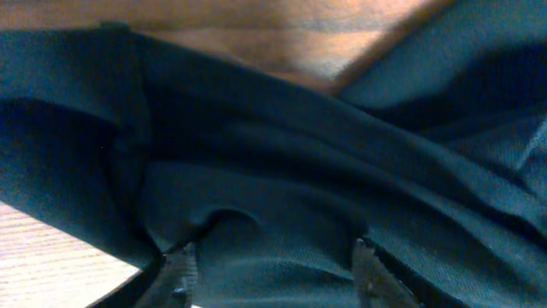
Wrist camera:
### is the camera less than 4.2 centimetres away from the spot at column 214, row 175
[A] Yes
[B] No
[B] No

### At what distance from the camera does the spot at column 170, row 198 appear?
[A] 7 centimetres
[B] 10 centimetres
[B] 10 centimetres

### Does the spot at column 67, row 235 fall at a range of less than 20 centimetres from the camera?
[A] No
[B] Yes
[B] Yes

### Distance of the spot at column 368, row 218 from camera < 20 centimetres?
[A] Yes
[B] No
[A] Yes

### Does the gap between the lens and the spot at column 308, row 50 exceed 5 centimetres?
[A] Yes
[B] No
[A] Yes

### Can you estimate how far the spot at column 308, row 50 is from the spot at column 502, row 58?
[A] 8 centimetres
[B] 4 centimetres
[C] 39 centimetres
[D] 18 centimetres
[A] 8 centimetres

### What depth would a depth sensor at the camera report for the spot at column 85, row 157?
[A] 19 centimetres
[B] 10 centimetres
[B] 10 centimetres

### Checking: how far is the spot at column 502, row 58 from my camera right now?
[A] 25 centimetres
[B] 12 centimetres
[B] 12 centimetres

